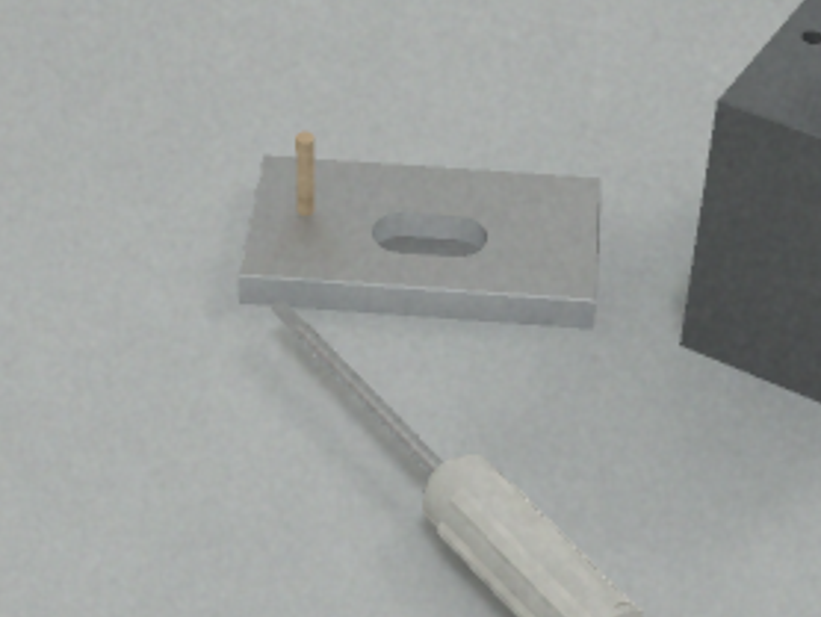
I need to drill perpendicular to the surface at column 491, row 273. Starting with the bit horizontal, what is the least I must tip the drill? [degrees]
90
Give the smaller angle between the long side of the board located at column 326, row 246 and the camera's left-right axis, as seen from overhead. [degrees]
5
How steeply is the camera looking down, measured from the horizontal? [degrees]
42
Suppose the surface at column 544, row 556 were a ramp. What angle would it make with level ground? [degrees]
8
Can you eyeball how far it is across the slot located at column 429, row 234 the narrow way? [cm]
1.5
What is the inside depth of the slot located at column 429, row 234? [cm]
0.8
